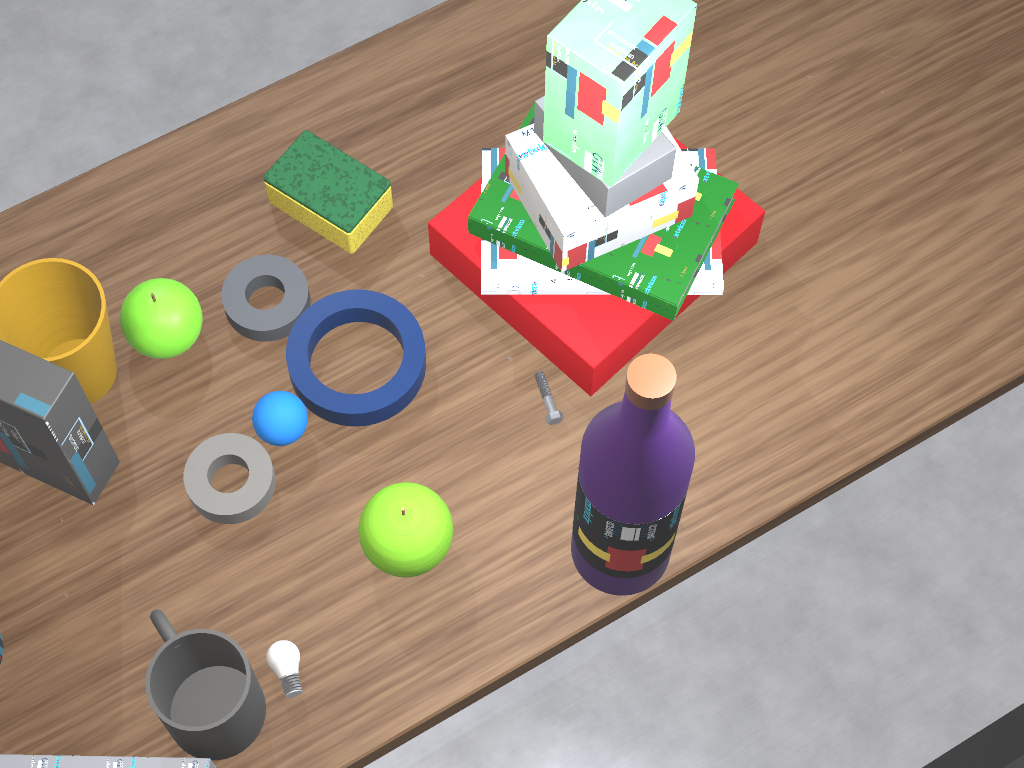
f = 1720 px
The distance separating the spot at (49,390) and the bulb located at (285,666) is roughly 0.26 metres.
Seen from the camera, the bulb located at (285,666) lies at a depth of 1.25 metres.
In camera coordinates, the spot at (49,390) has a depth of 1.19 metres.
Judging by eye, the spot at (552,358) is 1.37 metres from the camera.
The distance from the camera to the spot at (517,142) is 1.30 metres.
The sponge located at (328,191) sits 1.40 metres from the camera.
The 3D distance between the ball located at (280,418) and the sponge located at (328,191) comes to 0.20 metres.
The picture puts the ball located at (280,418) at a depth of 1.31 metres.
